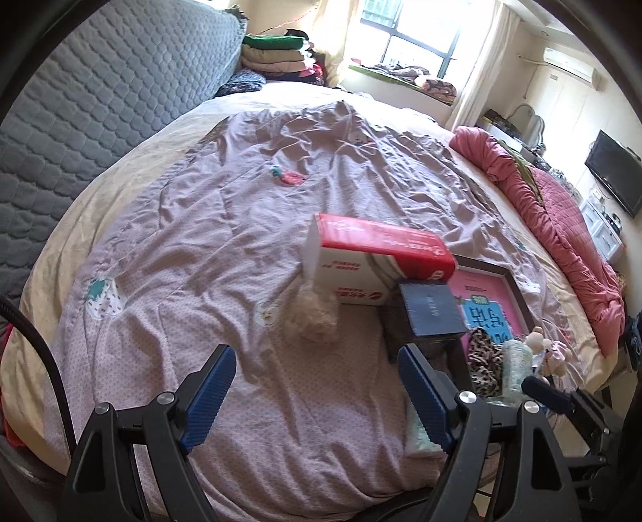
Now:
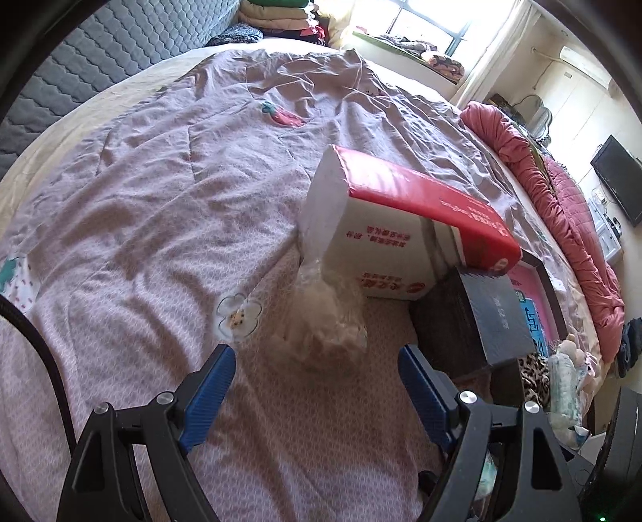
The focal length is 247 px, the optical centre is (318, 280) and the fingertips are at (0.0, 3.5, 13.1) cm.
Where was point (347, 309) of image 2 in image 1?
[326, 306]
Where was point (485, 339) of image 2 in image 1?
[414, 321]
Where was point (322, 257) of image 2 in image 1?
[312, 279]
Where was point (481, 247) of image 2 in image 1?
[415, 265]
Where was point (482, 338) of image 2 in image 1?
[412, 321]
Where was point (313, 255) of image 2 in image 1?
[308, 278]
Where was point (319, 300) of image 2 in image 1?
[309, 301]
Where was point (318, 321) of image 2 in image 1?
[309, 311]
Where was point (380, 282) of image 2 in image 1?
[350, 292]
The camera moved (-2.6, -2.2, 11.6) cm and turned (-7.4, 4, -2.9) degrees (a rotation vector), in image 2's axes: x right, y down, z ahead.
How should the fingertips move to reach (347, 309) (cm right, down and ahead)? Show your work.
Same point in image 1: (326, 306)
Lens distortion: small
With the camera's turn undone = (326, 306) rotated by (7.4, -4, 2.9) degrees = (308, 274)
Shift in x = 308 - 347 = -39 px
Pixels from centre = 308 - 318 = -10 px
Depth = (focal length * move right - pixels from centre * move ahead) / shift = (247 * (-2.6) - (-10) * 11.6) / (-39) = (-642.2 - (-116)) / (-39) = -526.2 / (-39) = 13.5 cm
Right of the camera = (x - centre x) * depth / focal length = (347 - 318) * 13.5 / 247 = 1.6 cm
Down from the camera = (y - centre y) * depth / focal length = (309 - 280) * 13.5 / 247 = 1.6 cm
From the fingertips = (right, down, depth) - fingertips = (1.6, 1.6, 13.5) - (0.0, 3.5, 13.1) = (1.6, -1.9, 0.4) cm
Between the fingers? maybe
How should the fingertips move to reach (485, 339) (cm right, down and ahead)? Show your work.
Same point in image 1: (414, 321)
Lens distortion: too large to triangulate
Depth ~ 12.7 cm
Right of the camera ~ 10.5 cm
Down from the camera ~ 3.7 cm
From the fingertips = (right, down, depth) - fingertips = (10.5, 3.7, 12.7) - (0.0, 3.5, 13.1) = (10.5, 0.2, -0.4) cm
Between the fingers? no
